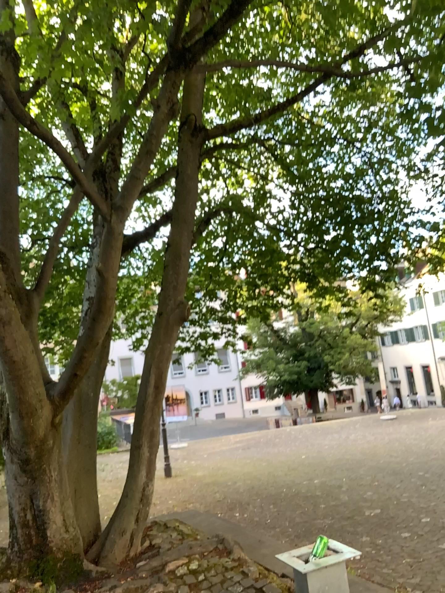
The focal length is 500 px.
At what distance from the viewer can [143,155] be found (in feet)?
10.1

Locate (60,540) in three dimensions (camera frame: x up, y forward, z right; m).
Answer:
(-1.97, 3.92, -1.27)

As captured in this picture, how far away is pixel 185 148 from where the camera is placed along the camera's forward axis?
4.53 m

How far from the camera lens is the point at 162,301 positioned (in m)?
4.38

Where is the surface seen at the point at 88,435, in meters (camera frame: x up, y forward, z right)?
(-1.32, 4.49, -1.21)

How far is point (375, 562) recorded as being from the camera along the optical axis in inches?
161

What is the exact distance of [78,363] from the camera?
12.0ft

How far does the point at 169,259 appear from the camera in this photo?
14.5 feet

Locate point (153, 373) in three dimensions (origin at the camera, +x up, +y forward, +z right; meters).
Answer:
(-0.74, 4.43, -0.61)

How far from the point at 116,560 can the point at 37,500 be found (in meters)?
0.78

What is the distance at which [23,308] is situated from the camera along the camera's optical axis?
3.23 meters

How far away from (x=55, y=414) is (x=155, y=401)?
3.14ft

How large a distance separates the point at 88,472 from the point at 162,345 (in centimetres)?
135

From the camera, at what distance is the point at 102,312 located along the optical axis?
3.42m

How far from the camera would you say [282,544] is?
4.40 metres

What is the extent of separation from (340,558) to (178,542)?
186cm
